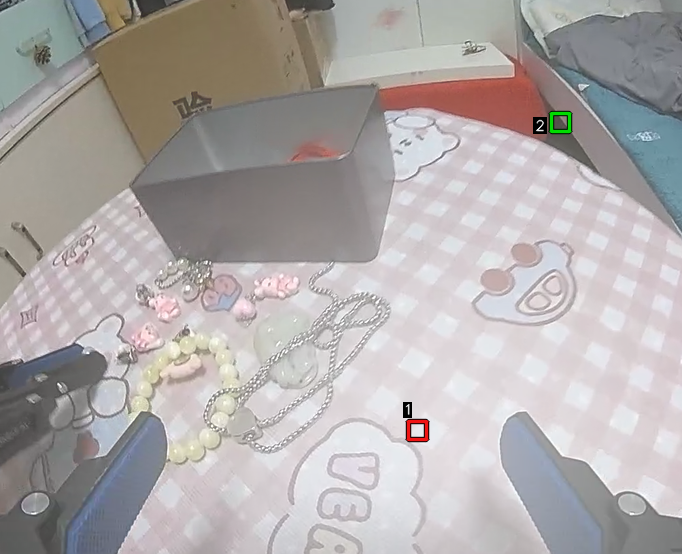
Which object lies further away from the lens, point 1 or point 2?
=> point 2
